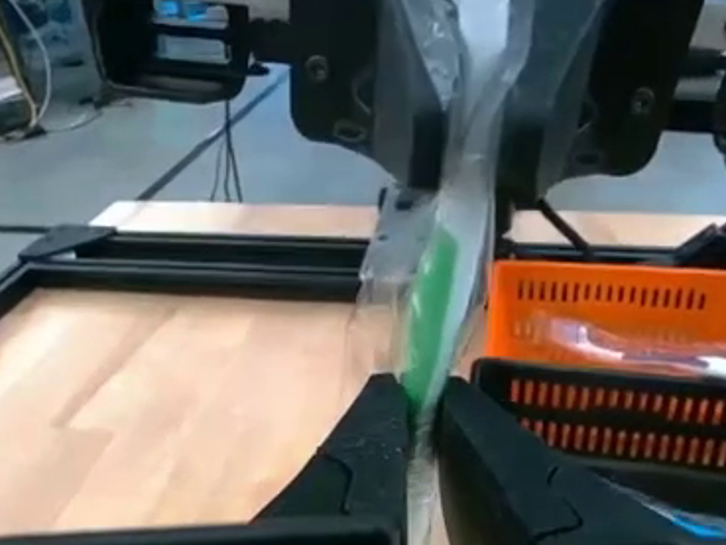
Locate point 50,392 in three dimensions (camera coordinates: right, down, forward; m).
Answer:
(-0.202, 0.078, 0.407)

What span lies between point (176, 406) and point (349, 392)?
0.107 metres

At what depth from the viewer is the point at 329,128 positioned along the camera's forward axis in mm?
138

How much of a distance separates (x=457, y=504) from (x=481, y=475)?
0.045 feet

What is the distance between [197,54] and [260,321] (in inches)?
12.86

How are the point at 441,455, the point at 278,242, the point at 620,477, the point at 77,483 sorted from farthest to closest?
the point at 278,242
the point at 77,483
the point at 620,477
the point at 441,455

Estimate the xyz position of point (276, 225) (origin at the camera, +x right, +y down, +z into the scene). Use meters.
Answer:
(-0.082, -0.044, 0.605)

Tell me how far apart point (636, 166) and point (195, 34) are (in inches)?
4.20

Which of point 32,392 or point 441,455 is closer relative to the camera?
point 441,455

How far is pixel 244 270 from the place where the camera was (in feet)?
1.676

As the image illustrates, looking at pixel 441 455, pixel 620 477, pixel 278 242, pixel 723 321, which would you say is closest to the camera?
pixel 441 455

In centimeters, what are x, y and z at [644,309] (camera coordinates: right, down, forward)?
(17.9, 2.4, 40.3)

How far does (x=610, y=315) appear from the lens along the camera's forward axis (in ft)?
1.337

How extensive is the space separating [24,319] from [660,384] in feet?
1.442

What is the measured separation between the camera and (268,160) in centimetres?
321.2

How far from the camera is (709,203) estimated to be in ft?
8.014

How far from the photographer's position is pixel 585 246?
0.491 meters

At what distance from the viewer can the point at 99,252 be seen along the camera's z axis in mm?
553

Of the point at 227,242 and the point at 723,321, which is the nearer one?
the point at 723,321

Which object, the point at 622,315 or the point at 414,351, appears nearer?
the point at 414,351

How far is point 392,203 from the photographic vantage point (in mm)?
589

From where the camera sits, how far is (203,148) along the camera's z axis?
346.8 cm

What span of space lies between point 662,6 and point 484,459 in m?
0.093
